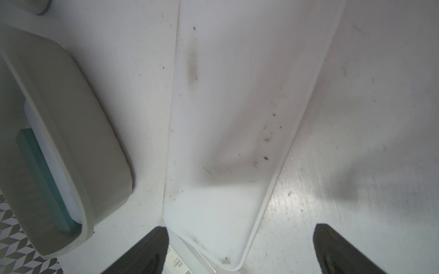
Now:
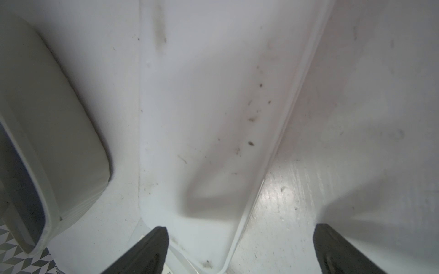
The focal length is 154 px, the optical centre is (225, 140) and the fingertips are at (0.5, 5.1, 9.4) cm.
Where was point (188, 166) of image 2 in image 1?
[212, 175]
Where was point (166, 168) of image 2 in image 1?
[189, 177]
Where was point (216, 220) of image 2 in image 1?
[233, 222]
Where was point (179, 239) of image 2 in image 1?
[200, 239]
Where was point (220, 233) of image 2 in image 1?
[236, 233]
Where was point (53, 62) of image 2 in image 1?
[85, 83]
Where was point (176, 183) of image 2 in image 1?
[198, 190]
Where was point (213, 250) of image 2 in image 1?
[231, 247]
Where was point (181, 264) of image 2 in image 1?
[199, 263]
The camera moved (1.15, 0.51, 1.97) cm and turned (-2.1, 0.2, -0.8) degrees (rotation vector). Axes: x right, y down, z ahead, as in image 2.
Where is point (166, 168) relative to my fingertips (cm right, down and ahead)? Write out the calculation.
In image 1: (189, 177)
Lens distortion: small
With the camera's turn undone = (189, 177) rotated by (2.1, -0.2, 0.8) degrees = (188, 171)
Parallax in x = 188 - 166 = 22 px
Pixels from centre = 188 - 225 = -37 px
Depth = (focal length × move right - pixels from centre × move ahead) / parallax = (154 × 1.15 - (-37) × 1.97) / 22 = (177.1 - (-72.89)) / 22 = 249.99 / 22 = 11.4 cm
Right of the camera ≈ -4.4 cm
Down from the camera ≈ 1.9 cm
From the fingertips = (right, down, depth) - fingertips = (-4.4, 1.9, 11.4) - (0.5, 5.1, 9.4) = (-4.9, -3.2, 2.0) cm
Between the fingers? no
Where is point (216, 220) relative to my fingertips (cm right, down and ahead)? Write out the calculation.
In image 1: (233, 222)
Lens distortion: small
With the camera's turn undone = (233, 222) rotated by (2.1, -0.2, 0.8) degrees = (231, 215)
Parallax in x = 231 - 216 = 15 px
Pixels from centre = 231 - 225 = 6 px
Depth = (focal length × move right - pixels from centre × move ahead) / parallax = (154 × 1.15 - 6 × 1.97) / 15 = (177.1 - 11.82) / 15 = 165.28 / 15 = 11.0 cm
Right of the camera ≈ -0.6 cm
Down from the camera ≈ 5.3 cm
From the fingertips = (right, down, depth) - fingertips = (-0.6, 5.3, 11.0) - (0.5, 5.1, 9.4) = (-1.1, 0.2, 1.6) cm
Between the fingers? maybe
